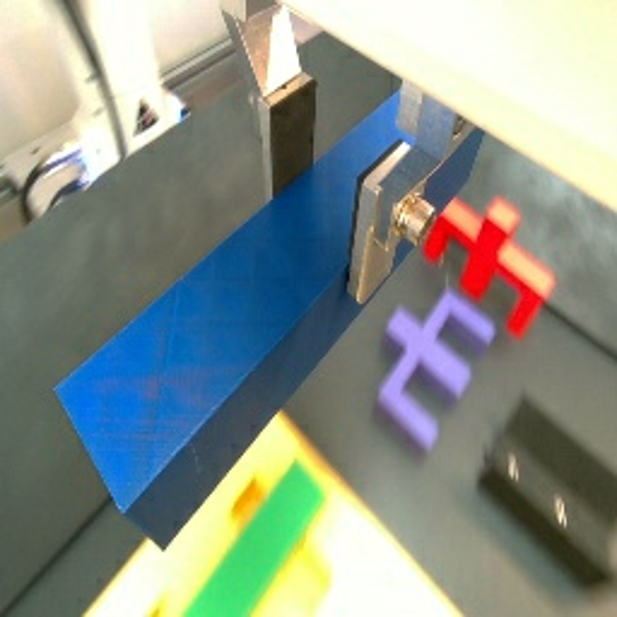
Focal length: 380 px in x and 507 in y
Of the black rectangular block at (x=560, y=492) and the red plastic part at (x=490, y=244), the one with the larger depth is the red plastic part.
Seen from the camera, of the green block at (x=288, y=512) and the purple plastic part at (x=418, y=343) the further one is the purple plastic part.
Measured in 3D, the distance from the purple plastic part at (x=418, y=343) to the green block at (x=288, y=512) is 0.22m.
